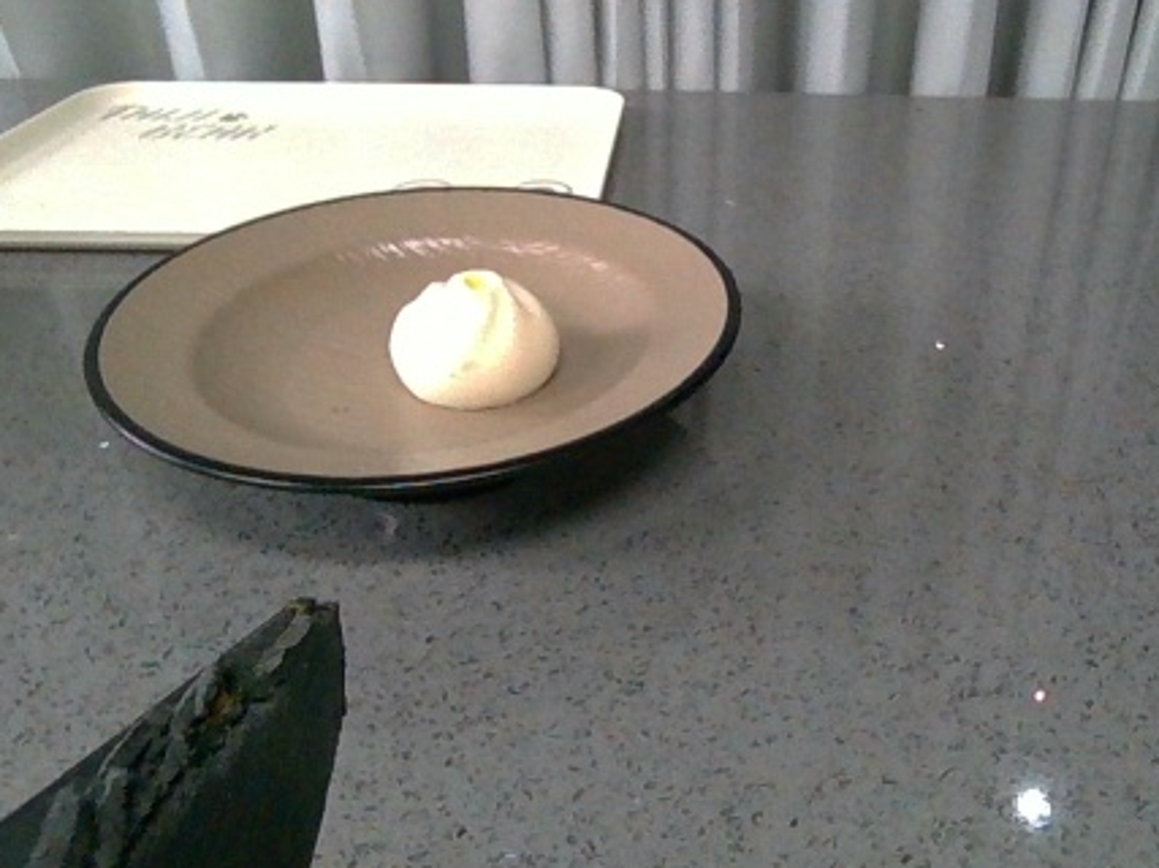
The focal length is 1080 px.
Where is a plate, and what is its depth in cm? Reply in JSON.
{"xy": [240, 362], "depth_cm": 38.5}
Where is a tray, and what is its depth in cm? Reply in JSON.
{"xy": [131, 166], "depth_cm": 63.9}
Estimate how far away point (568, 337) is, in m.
0.413
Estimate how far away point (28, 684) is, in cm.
29.1
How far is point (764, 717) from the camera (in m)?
0.282
